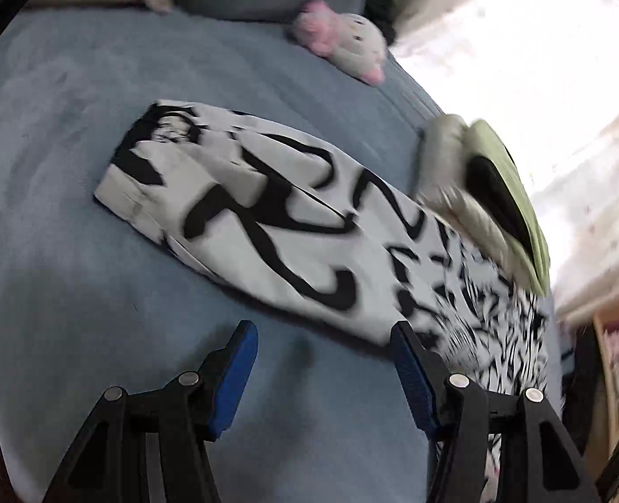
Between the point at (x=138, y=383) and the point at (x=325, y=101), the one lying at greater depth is the point at (x=325, y=101).
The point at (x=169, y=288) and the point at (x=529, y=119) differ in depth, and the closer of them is the point at (x=169, y=288).
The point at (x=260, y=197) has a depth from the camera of 15 centimeters.
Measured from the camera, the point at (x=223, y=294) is 14 centimeters away.
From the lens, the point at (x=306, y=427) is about 13 centimeters away.
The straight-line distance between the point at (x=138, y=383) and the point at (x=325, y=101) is 39 centimeters.
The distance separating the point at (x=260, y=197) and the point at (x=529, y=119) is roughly 139 centimeters.
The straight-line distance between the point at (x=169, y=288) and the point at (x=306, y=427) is 10 centimeters.
